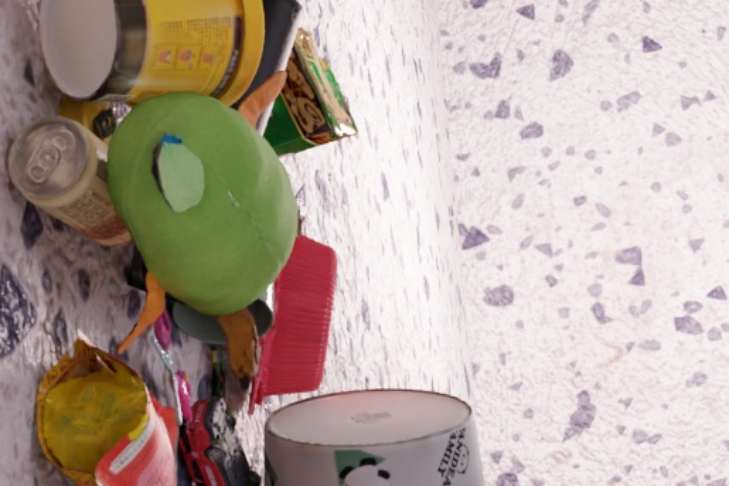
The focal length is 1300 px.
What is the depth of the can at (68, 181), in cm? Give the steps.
Opposite edges: (6, 162), (129, 232)
Actual span ~ 9.3 cm
Apparent span = sqrt((129 - 6)**2 + (232 - 162)**2) = 142 px
Distance from the camera = focal length * actual span / apparent span = 1300 * 9.3 / 142 = 85.1 cm
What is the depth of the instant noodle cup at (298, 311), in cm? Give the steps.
Opposite edges: (308, 236), (278, 396)
Actual span ~ 15.0 cm
Apparent span = sqrt((308 - 278)**2 + (396 - 236)**2) = 163 px
Distance from the camera = focal length * actual span / apparent span = 1300 * 15.0 / 163 = 119.6 cm
